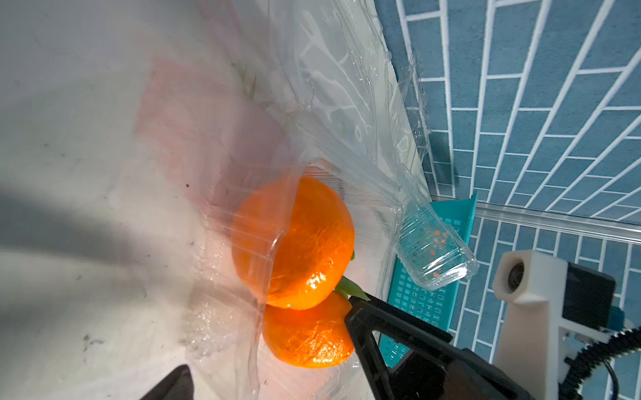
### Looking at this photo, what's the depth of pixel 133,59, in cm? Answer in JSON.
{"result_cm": 9.8}

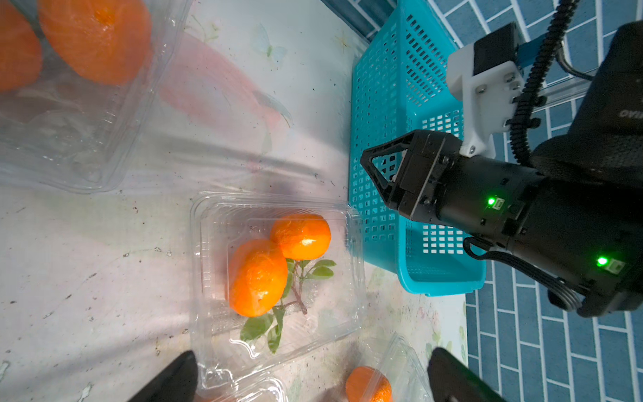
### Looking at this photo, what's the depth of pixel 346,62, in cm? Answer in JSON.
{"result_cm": 38.6}

